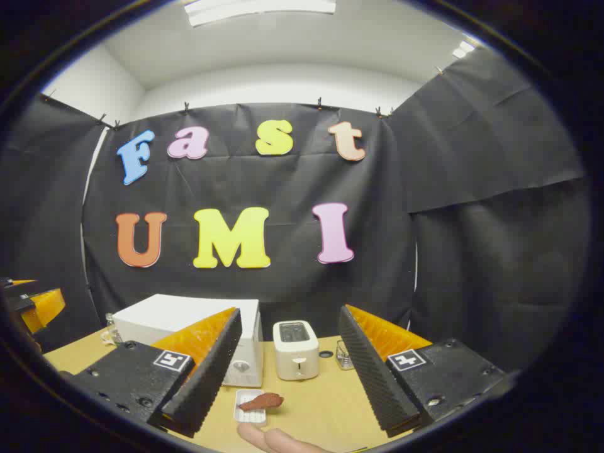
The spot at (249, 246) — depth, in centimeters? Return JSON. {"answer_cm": 87.7}
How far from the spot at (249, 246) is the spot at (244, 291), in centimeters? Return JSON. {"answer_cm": 23.3}
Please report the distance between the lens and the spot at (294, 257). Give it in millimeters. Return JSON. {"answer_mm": 890}
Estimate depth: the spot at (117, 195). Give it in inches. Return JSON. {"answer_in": 27.5}
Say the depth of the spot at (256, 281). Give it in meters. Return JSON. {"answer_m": 0.853}
